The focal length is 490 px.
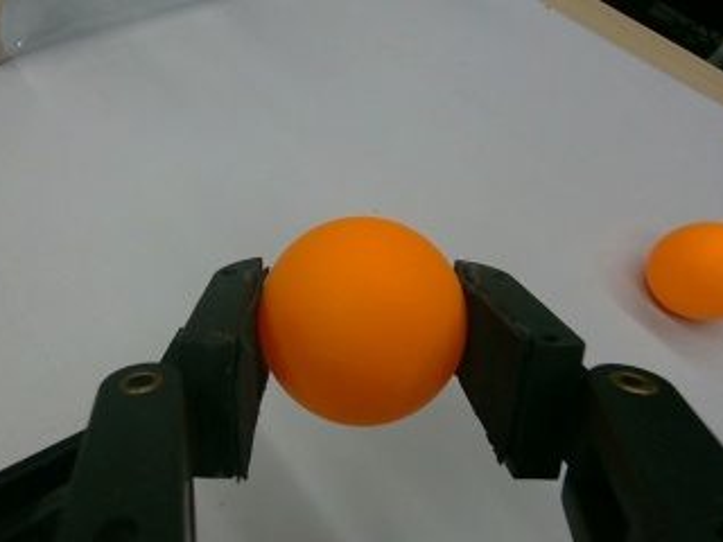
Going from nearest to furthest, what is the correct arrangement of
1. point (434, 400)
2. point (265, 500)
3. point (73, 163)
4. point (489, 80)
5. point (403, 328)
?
point (403, 328), point (265, 500), point (434, 400), point (73, 163), point (489, 80)

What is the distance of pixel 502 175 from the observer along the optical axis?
0.828 feet

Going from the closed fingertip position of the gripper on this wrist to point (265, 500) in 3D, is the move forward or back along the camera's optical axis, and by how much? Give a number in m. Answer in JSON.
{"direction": "forward", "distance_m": 0.039}

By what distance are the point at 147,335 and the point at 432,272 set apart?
130 mm

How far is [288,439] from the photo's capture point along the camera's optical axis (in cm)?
16.3

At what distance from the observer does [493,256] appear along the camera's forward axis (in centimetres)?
22.2

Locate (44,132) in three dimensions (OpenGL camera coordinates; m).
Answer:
(-0.147, 0.064, -0.214)

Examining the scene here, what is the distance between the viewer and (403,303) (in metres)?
0.076

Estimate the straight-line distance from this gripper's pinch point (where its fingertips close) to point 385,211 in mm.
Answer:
118

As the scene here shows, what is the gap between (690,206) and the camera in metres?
0.264

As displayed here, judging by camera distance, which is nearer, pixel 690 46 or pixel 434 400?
pixel 434 400

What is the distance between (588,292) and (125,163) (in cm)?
21.3

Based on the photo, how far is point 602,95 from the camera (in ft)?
1.003

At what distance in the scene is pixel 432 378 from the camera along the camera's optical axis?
0.260 feet

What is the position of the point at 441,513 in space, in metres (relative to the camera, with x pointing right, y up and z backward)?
(0.026, -0.078, -0.160)

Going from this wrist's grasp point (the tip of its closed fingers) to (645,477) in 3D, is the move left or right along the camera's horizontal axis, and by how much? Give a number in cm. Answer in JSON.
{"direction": "right", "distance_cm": 3.1}

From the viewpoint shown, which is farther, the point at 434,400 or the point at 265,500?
the point at 434,400

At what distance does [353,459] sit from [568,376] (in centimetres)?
10.9

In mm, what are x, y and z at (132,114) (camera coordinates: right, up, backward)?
(-112, 77, -230)

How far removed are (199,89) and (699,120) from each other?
0.288m

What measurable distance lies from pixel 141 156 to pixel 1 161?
0.059 metres

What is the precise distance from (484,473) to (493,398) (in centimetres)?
10.4

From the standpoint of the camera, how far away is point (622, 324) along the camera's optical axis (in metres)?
0.215

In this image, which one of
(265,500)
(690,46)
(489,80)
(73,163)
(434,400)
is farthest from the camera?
(690,46)

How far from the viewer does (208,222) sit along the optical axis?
8.02 inches

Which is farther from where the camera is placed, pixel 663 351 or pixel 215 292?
pixel 663 351

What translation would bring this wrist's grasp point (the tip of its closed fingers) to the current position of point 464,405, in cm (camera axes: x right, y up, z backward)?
(3.8, -4.2, -6.9)
